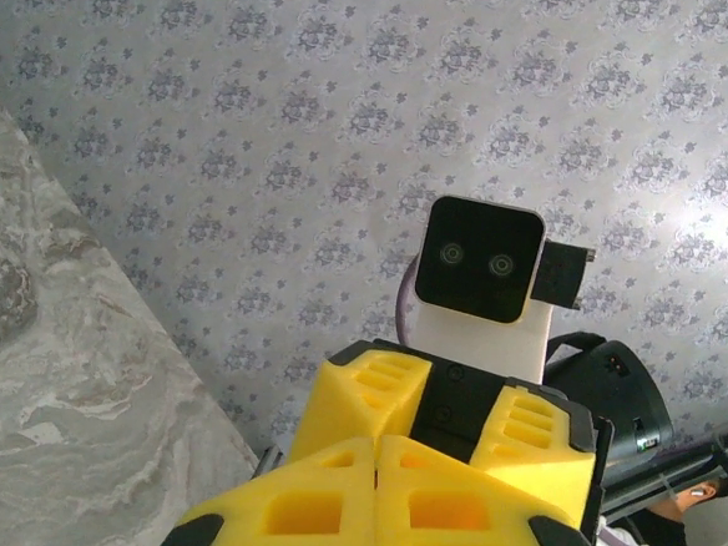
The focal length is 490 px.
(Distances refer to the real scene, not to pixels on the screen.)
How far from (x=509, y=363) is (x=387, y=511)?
131 millimetres

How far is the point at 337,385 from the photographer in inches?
4.68

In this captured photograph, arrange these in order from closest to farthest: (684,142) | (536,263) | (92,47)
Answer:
(536,263), (684,142), (92,47)

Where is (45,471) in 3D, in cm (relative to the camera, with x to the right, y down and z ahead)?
(-25.8, 16.1, 39.1)

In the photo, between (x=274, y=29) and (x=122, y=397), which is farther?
(x=274, y=29)

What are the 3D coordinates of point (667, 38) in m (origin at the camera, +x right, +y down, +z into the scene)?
(0.351, -0.271, 0.561)

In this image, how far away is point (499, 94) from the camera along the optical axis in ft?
1.937

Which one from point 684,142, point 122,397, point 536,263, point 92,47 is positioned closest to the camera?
point 536,263

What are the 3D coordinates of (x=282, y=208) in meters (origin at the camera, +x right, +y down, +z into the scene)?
(-0.107, -0.084, 0.644)

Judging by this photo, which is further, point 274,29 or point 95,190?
point 95,190

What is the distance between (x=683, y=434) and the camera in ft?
2.158

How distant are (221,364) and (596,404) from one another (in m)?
0.568

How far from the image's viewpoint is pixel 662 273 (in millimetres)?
616

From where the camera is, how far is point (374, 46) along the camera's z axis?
59.2 cm

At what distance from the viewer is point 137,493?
0.457 meters

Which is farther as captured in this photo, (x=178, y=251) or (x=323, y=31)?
(x=178, y=251)

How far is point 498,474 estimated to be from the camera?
0.310 ft

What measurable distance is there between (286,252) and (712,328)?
1.858 feet

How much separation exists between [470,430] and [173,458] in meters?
0.453

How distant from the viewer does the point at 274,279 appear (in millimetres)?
665

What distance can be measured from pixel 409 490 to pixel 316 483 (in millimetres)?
14

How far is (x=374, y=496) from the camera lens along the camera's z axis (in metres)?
0.068

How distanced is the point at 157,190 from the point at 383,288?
1.077 ft
